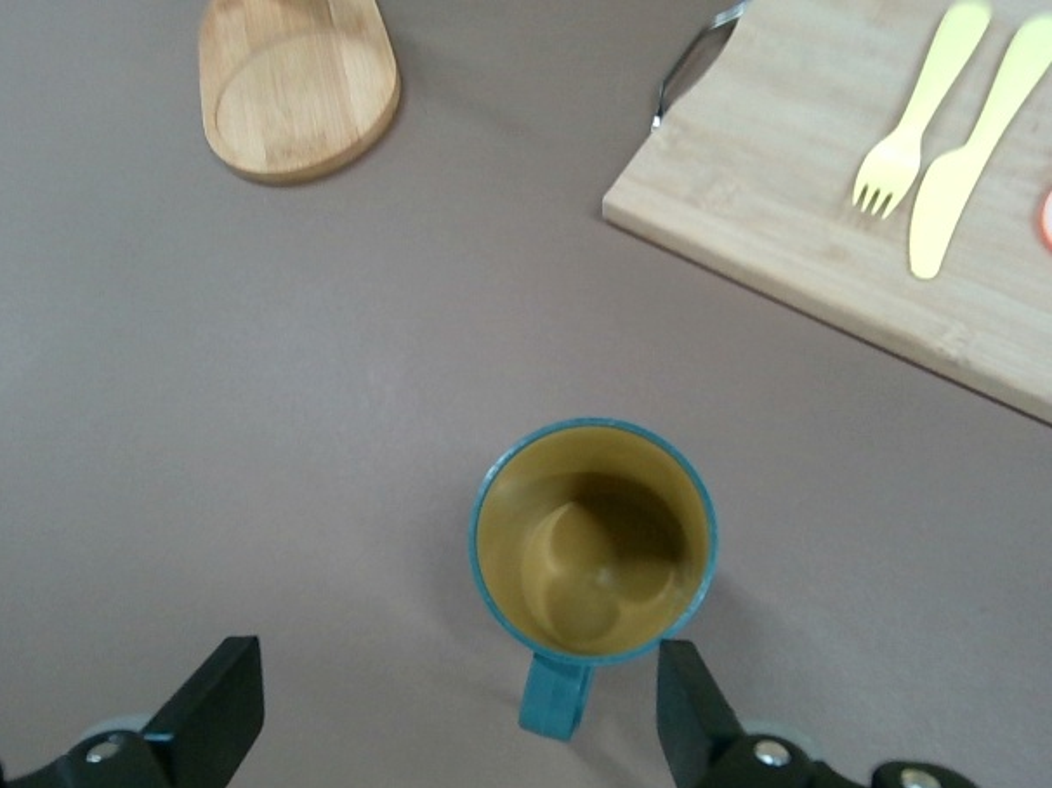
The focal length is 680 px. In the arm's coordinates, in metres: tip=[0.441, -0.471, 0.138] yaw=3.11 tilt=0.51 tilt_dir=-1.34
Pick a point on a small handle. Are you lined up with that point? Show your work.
Small handle: pixel (556, 693)
Going straight down, the gripper lands at: (530, 691)
Gap right in the image ≈ 0.018 m
Gap up in the image ≈ -0.002 m
Image right, in the arm's axes = (cos(yaw), sin(yaw)) = (cos(3.11), sin(3.11)) = (-1.000, 0.032)
Image up, in the arm's axes = (-sin(yaw), cos(yaw)) = (-0.032, -1.000)
Move = gap right × image right + gap up × image up = 0.018 × (-1.000, 0.032) + (-0.002) × (-0.032, -1.000) = (-0.018, 0.003) m
Goal = tip + move = (0.441, -0.471) + (-0.018, 0.003) = (0.423, -0.468) m
Distance to move = √((-0.018)² + 0.003²) = 0.018 m
Lined up (within 0.02 m)? 0.018 < 0.02, so yes
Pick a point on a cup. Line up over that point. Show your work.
Cup: pixel (594, 521)
Going straight down, the gripper lands at: (530, 691)
Gap right in the image ≈ 0.034 m
Gap up in the image ≈ 0.074 m
Image right, in the arm's axes = (cos(yaw), sin(yaw)) = (cos(3.11), sin(3.11)) = (-1.000, 0.032)
Image up, in the arm's axes = (-sin(yaw), cos(yaw)) = (-0.032, -1.000)
Move = gap right × image right + gap up × image up = 0.034 × (-1.000, 0.032) + 0.074 × (-0.032, -1.000) = (-0.036, -0.073) m
Goal = tip + move = (0.441, -0.471) + (-0.036, -0.073) = (0.405, -0.544) m
Distance to move = √((-0.036)² + (-0.073)²) = 0.081 m
Already lined up (within 0.02 m)? 0.081 ≥ 0.02, so no
